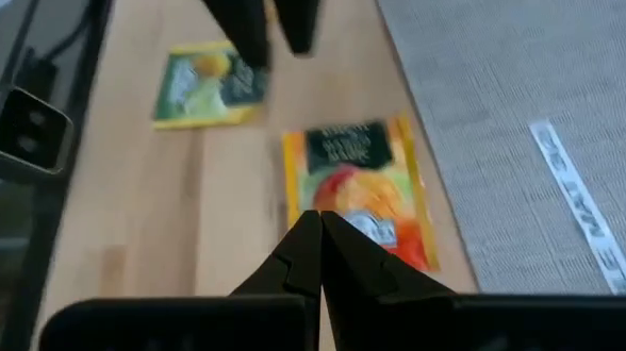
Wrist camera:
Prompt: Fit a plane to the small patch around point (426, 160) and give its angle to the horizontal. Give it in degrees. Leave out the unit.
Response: 0

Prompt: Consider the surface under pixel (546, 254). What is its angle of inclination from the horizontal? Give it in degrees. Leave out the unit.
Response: 0

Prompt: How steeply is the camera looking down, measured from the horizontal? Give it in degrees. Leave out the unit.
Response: 65

